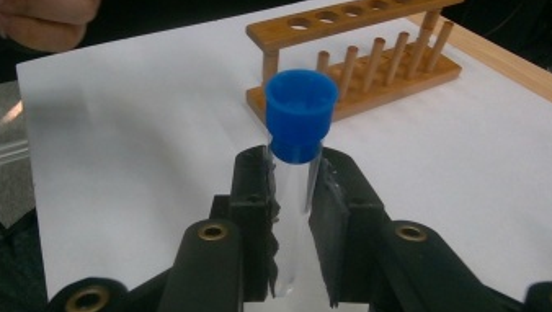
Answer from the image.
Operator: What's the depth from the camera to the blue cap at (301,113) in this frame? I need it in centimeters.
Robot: 6.2
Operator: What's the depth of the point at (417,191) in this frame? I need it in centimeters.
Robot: 30.1
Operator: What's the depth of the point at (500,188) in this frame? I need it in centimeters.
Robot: 30.9
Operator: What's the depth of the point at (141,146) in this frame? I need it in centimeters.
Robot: 31.9
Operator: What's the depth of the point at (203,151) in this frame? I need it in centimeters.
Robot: 31.9
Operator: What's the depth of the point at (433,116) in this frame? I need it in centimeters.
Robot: 37.1
